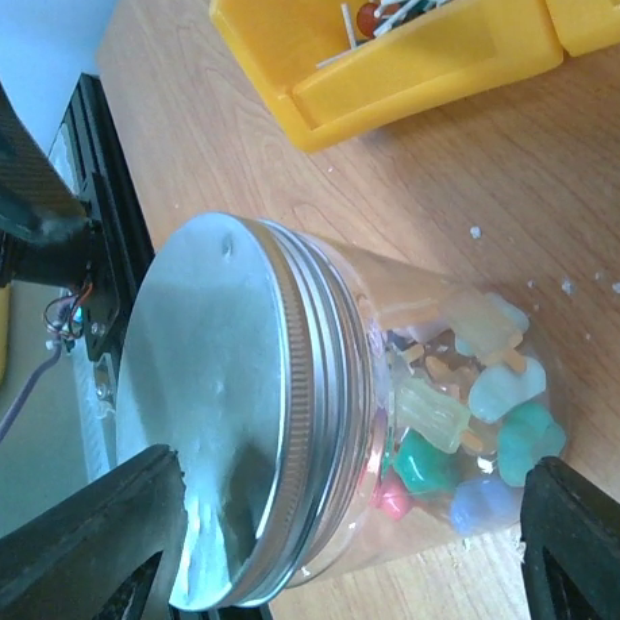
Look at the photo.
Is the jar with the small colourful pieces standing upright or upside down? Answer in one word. Sideways
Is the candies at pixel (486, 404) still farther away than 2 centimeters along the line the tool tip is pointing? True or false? True
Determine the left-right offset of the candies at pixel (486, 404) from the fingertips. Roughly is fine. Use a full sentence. The horizontal offset in the image from the tool tip to the candies at pixel (486, 404) is 3 centimeters right.
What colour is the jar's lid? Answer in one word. Silver
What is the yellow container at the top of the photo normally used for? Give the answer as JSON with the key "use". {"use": "storing and sorting small items"}
